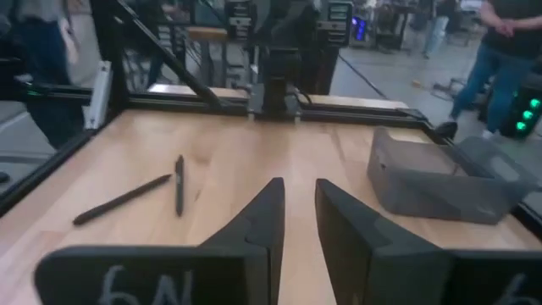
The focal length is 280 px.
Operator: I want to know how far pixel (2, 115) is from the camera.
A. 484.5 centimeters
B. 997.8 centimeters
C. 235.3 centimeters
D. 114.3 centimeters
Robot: C
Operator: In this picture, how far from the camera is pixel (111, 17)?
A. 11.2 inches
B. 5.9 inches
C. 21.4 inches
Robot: C
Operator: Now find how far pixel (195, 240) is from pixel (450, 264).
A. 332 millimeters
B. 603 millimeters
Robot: A
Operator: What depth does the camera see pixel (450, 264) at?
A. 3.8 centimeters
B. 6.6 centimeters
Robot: A
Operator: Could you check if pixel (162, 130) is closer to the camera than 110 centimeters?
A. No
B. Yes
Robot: B
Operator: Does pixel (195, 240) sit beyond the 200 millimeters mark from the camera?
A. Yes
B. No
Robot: A
